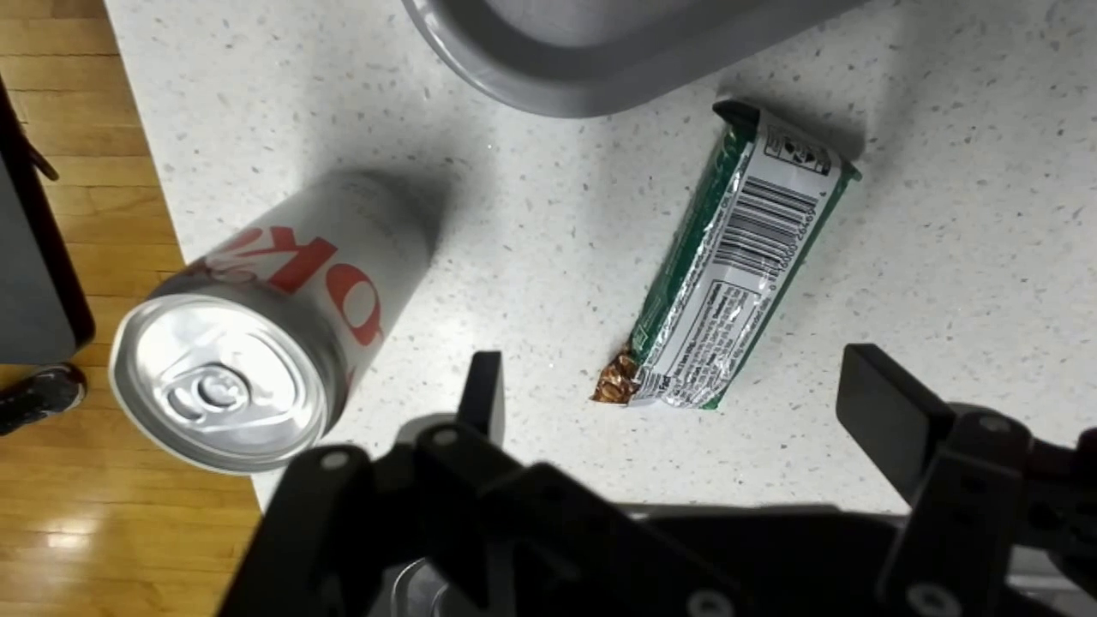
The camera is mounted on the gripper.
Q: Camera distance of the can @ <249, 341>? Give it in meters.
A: 0.149 meters
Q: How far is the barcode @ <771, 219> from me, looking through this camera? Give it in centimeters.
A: 21.1 centimeters
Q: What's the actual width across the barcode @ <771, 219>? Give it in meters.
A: 0.025 meters
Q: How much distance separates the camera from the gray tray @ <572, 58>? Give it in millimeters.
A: 207 millimeters
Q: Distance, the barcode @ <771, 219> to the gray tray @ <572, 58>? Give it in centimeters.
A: 8.6 centimeters
